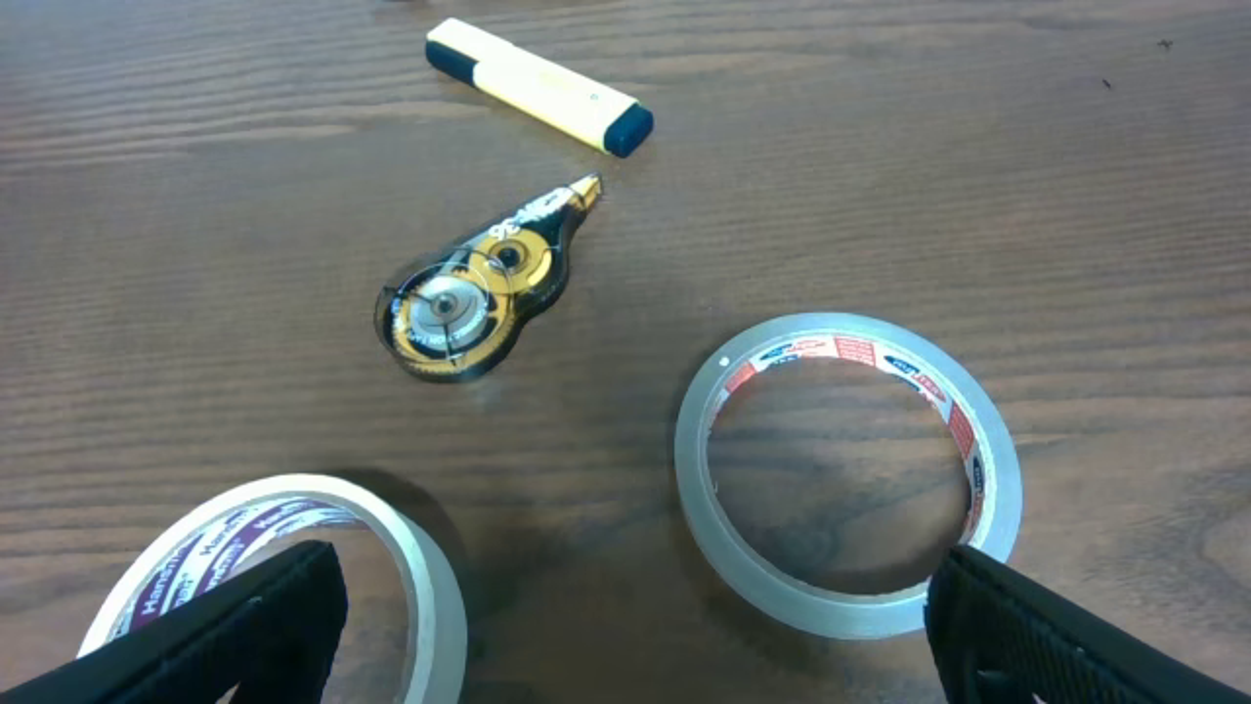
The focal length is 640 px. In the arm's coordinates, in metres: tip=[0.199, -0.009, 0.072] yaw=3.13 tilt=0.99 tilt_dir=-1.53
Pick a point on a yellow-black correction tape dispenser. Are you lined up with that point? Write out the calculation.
Yellow-black correction tape dispenser: at (458, 302)
Going straight down, the gripper lands at: (649, 642)
Error right in the picture: about -0.063 m
Error up in the picture: about 0.104 m
Picture right, in the arm's axes = (cos(yaw), sin(yaw)) = (cos(3.13), sin(3.13)) = (-1.000, 0.012)
Picture up, in the arm's axes = (-sin(yaw), cos(yaw)) = (-0.012, -1.000)
Move = error right * picture right + error up * picture up = -0.063 * (-1.000, 0.012) + 0.104 * (-0.012, -1.000) = (0.062, -0.105) m
Goal = tip + move = (0.199, -0.009) + (0.062, -0.105) = (0.261, -0.114) m
Distance to move = sqrt(0.062^2 + (-0.105)^2) = 0.122 m
Lined up (within 0.02 m)? 0.122 >= 0.02, so no
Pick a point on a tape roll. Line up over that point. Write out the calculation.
Tape roll: at (841, 335)
Going straight down, the gripper lands at: (649, 642)
Error right in the picture: about 0.062 m
Error up in the picture: about 0.088 m
Picture right, in the arm's axes = (cos(yaw), sin(yaw)) = (cos(3.13), sin(3.13)) = (-1.000, 0.012)
Picture up, in the arm's axes = (-sin(yaw), cos(yaw)) = (-0.012, -1.000)
Move = error right * picture right + error up * picture up = 0.062 * (-1.000, 0.012) + 0.088 * (-0.012, -1.000) = (-0.063, -0.087) m
Goal = tip + move = (0.199, -0.009) + (-0.063, -0.087) = (0.136, -0.096) m
Distance to move = sqrt((-0.063)^2 + (-0.087)^2) = 0.107 m
Lined up already (within 0.02 m)? 0.107 >= 0.02, so no
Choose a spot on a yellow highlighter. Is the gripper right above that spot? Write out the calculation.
Yellow highlighter: at (575, 104)
Going straight down, the gripper lands at: (649, 642)
Error right in the picture: about -0.028 m
Error up in the picture: about 0.199 m
Picture right, in the arm's axes = (cos(yaw), sin(yaw)) = (cos(3.13), sin(3.13)) = (-1.000, 0.012)
Picture up, in the arm's axes = (-sin(yaw), cos(yaw)) = (-0.012, -1.000)
Move = error right * picture right + error up * picture up = -0.028 * (-1.000, 0.012) + 0.199 * (-0.012, -1.000) = (0.026, -0.199) m
Goal = tip + move = (0.199, -0.009) + (0.026, -0.199) = (0.225, -0.208) m
Distance to move = sqrt(0.026^2 + (-0.199)^2) = 0.201 m
Lined up (within 0.02 m)? 0.201 >= 0.02, so no
